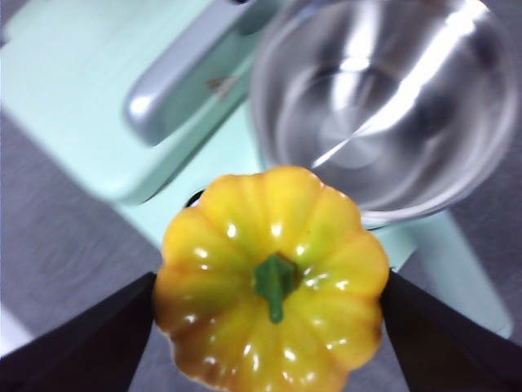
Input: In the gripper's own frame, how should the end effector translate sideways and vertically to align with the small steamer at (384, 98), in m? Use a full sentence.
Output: The in-plane displacement from the gripper axis to the small steamer at (384, 98) amounts to 0.089 m right and 0.039 m up.
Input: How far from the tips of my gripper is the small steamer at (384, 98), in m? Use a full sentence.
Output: The distance from the fingertips to the small steamer at (384, 98) is 0.211 m.
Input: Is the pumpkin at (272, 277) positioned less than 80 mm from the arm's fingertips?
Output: yes
